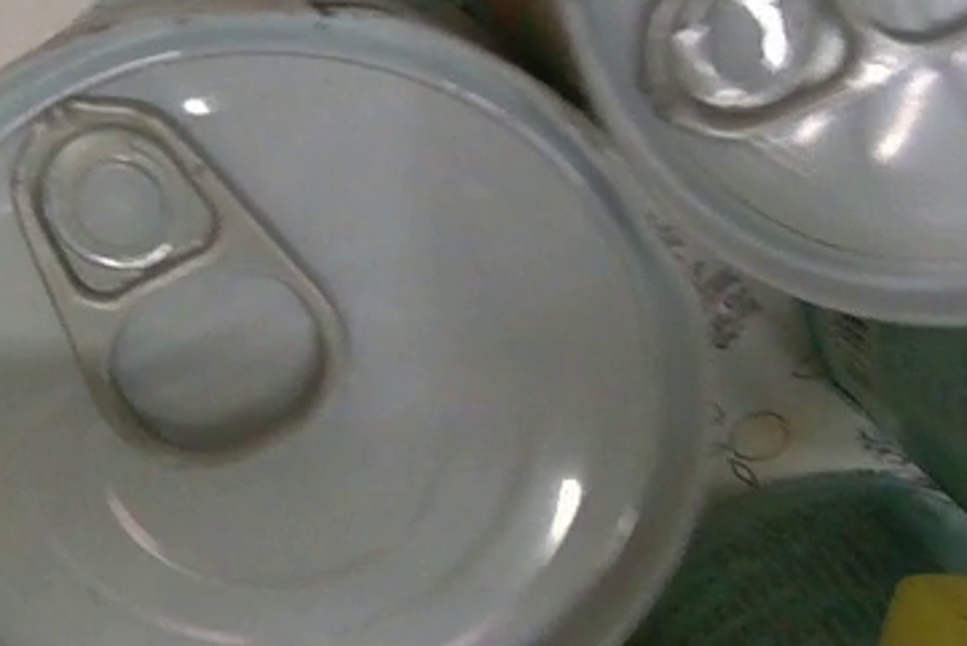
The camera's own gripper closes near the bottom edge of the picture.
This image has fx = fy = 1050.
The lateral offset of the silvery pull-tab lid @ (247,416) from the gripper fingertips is 0.4 inches to the left.
